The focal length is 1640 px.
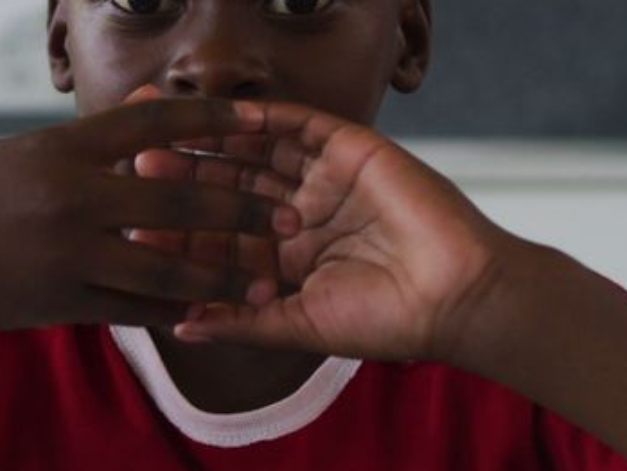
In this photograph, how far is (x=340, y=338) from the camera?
75 cm

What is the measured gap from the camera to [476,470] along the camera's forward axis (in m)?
0.89

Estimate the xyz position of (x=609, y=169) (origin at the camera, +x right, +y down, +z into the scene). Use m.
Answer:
(0.36, -0.08, 2.05)

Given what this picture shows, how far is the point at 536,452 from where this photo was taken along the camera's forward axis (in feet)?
2.98

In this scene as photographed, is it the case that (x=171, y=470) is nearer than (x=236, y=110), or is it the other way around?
(x=236, y=110)

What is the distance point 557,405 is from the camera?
28.8 inches

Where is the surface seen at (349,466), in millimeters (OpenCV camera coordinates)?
(18, 120, 871)

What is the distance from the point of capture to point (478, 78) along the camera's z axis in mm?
2431

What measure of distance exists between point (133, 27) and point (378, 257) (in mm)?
187

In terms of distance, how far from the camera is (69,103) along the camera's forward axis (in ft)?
7.76

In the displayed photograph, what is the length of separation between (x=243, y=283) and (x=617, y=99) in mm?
1777

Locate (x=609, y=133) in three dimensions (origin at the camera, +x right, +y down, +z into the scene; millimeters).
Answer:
(433, -150, 2458)

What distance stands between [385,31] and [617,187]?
125 cm

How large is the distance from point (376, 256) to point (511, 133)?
1.73 meters

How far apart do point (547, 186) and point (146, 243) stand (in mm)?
1374

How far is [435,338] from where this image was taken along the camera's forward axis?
0.72 meters

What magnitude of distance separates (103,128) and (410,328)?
16cm

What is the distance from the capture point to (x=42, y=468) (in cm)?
87

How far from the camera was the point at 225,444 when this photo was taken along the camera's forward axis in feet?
2.85
